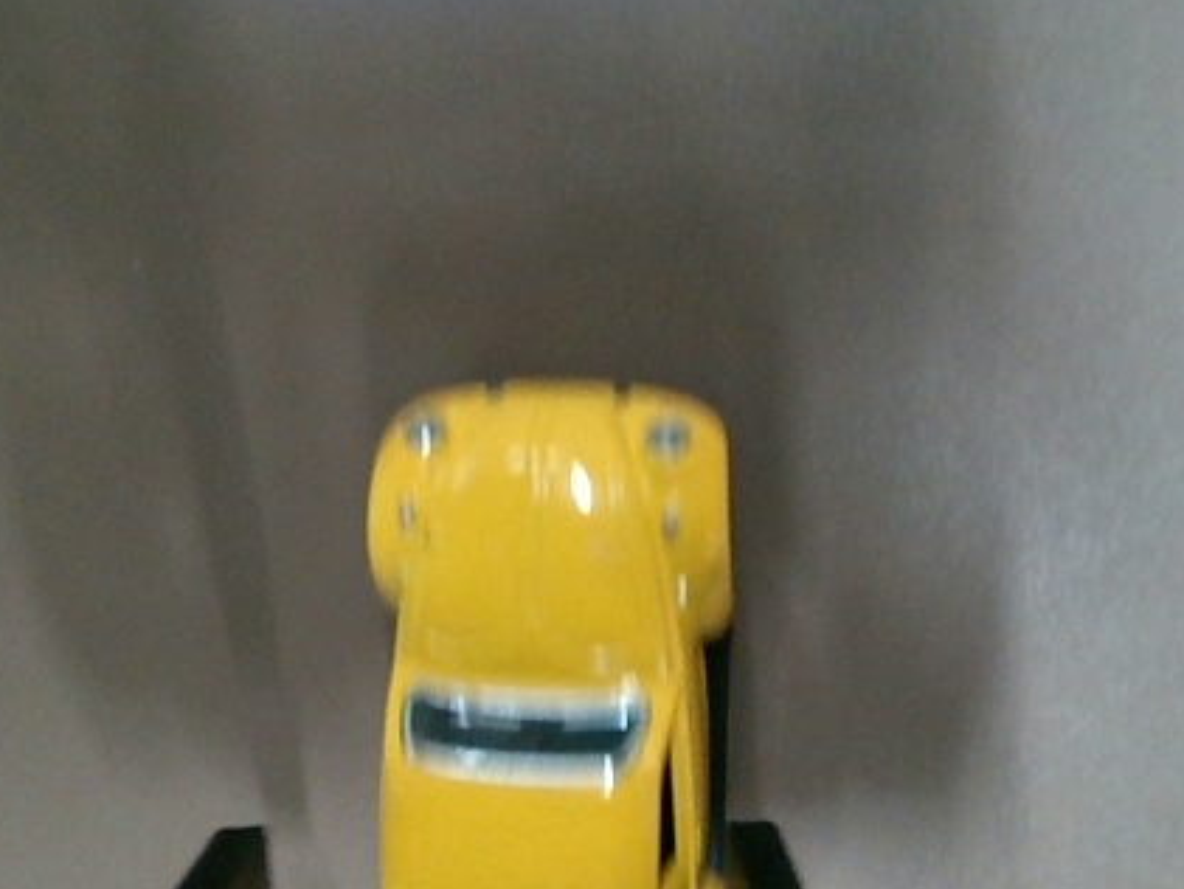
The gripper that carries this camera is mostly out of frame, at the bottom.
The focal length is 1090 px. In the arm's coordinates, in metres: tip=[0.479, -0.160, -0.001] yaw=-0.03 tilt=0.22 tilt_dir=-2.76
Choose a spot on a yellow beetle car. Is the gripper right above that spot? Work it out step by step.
Yellow beetle car: at (549, 516)
Spot straight below the gripper: (500, 862)
Offset right in the picture ≈ 0.014 m
Offset up in the picture ≈ 0.059 m
Picture right, in the arm's axes = (cos(yaw), sin(yaw)) = (cos(-0.03), sin(-0.03)) = (1.000, -0.030)
Picture up, in the arm's axes = (-sin(yaw), cos(yaw)) = (0.030, 1.000)
Move = offset right × picture right + offset up × picture up = 0.014 × (1.000, -0.030) + 0.059 × (0.030, 1.000) = (0.016, 0.059) m
Target = tip + move = (0.479, -0.160) + (0.016, 0.059) = (0.495, -0.101) m
Distance to move = √(0.016² + 0.059²) = 0.061 m
Lined up (within 0.02 m)? 0.061 ≥ 0.02, so no
